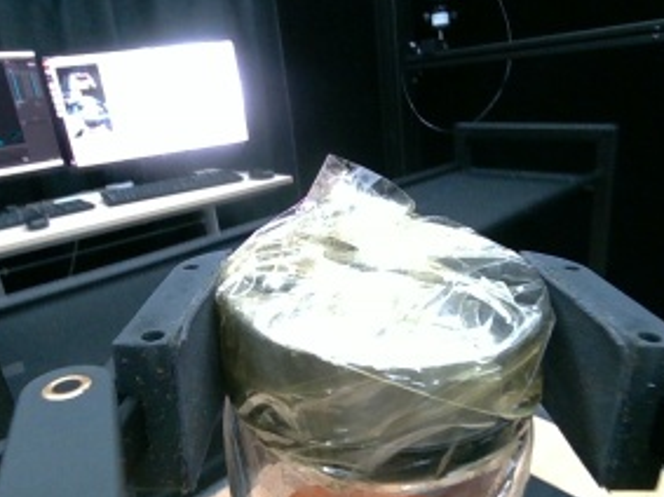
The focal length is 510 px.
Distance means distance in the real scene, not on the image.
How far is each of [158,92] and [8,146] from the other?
47.5cm

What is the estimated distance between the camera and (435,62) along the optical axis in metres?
1.353

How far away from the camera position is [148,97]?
1.653 metres

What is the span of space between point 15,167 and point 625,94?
1.593 m

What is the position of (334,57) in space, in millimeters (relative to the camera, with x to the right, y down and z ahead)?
(6, -594, 1597)

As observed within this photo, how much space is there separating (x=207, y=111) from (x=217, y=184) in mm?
333

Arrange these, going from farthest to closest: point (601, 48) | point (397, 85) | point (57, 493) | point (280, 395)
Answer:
1. point (397, 85)
2. point (601, 48)
3. point (280, 395)
4. point (57, 493)

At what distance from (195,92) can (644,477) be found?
182.5 cm

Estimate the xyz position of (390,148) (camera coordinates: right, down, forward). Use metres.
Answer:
(0.171, -0.291, 1.502)

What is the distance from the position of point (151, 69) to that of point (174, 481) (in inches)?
69.89

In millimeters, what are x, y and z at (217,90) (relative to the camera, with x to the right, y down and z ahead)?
(-399, -548, 1772)

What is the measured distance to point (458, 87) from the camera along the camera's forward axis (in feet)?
4.518

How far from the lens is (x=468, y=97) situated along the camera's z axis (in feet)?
4.481

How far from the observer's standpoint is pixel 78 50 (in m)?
1.528

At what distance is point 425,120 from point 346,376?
148.3cm

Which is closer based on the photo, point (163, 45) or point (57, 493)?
point (57, 493)

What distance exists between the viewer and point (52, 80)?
4.908 ft

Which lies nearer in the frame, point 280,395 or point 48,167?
point 280,395

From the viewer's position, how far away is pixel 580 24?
1167mm

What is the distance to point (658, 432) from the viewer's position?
0.070 m

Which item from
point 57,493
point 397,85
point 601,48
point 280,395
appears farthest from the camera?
point 397,85

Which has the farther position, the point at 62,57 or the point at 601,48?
the point at 62,57

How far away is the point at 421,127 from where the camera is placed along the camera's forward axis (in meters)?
1.492
